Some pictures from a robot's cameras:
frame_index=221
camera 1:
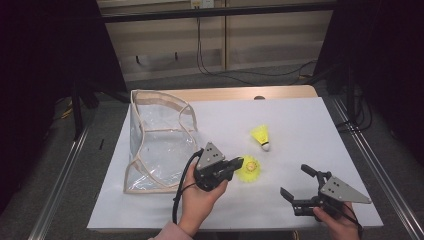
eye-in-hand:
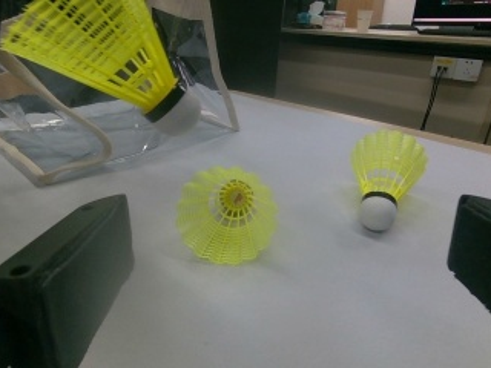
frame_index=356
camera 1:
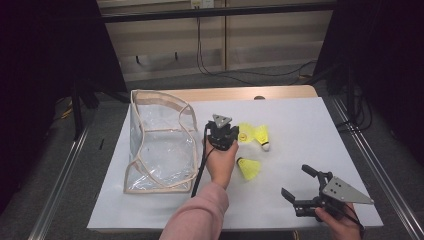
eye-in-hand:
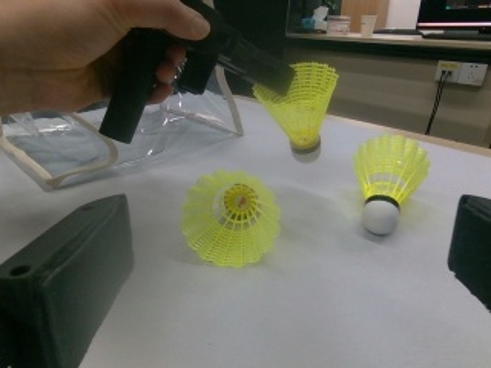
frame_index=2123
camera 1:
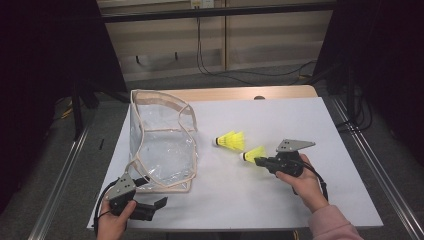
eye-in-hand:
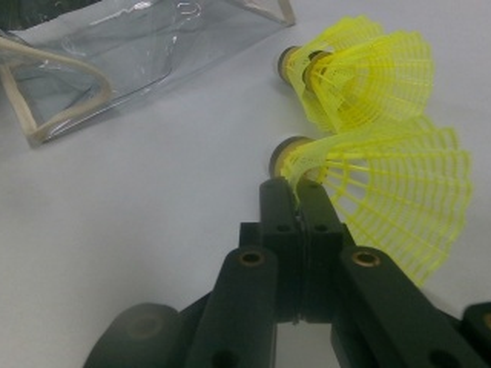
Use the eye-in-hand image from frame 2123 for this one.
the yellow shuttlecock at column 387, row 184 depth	15 centimetres
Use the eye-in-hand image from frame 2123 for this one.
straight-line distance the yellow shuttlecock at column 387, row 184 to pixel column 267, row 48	19 centimetres
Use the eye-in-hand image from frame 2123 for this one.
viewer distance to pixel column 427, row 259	13 centimetres
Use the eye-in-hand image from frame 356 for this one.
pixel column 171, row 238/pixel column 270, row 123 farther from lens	Pixel column 270, row 123
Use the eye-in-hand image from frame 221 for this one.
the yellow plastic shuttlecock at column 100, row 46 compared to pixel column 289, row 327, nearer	The yellow plastic shuttlecock at column 100, row 46
